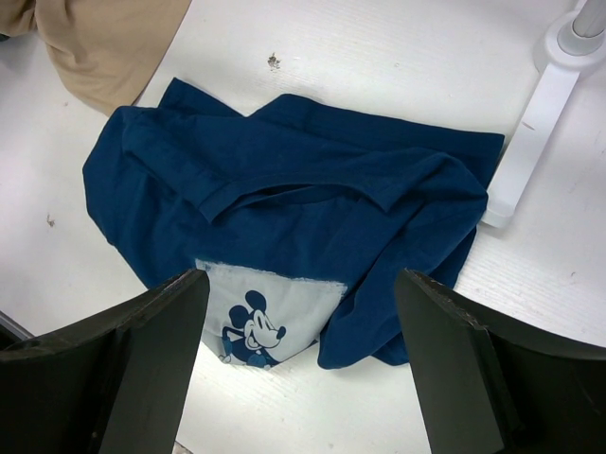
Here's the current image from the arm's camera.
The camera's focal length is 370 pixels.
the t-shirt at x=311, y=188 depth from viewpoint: 15.2 inches
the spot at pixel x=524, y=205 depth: 14.0 inches
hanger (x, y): Hanger not visible
